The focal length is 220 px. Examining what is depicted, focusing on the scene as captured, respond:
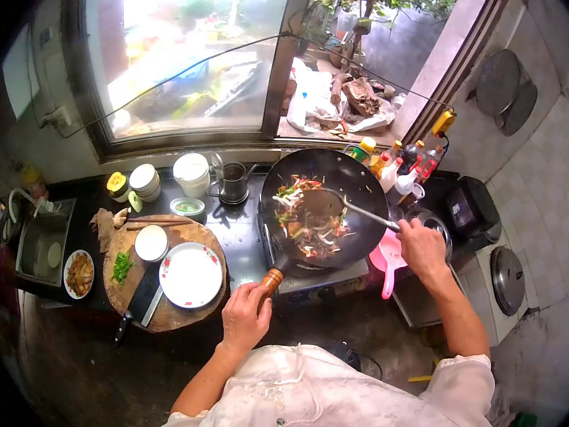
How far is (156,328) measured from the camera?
17.52 inches

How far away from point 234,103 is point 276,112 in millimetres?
261

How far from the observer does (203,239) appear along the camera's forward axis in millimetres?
601

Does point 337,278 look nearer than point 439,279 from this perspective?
No

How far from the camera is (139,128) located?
2.374ft

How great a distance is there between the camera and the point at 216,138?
0.735 metres

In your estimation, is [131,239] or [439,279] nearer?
[439,279]

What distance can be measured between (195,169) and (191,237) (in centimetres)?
22.7

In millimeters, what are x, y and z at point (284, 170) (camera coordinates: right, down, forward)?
(-1, -125, 622)

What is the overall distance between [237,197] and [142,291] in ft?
1.452

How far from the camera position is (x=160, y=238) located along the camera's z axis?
526 millimetres

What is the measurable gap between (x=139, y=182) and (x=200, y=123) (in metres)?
0.391

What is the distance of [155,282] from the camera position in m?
0.510

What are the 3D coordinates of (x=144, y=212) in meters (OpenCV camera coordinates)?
(-0.638, -0.005, 0.844)

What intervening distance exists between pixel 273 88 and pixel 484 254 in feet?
4.729

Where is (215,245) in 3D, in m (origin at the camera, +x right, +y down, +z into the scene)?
(-0.200, 0.091, 0.599)

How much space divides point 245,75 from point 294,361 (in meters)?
1.013

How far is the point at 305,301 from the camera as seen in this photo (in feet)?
1.887

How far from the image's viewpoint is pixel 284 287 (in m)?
0.555

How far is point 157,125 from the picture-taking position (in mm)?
743
